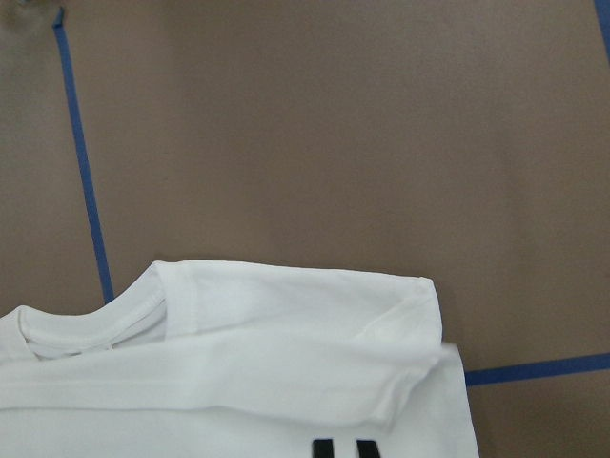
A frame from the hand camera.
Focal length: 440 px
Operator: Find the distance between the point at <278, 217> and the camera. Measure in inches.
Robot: 13.0in
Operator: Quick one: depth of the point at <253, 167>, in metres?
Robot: 0.336m
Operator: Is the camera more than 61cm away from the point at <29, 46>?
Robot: no
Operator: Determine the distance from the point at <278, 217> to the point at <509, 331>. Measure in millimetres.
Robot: 177mm
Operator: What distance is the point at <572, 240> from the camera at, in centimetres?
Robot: 28.0cm
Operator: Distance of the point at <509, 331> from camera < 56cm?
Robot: yes
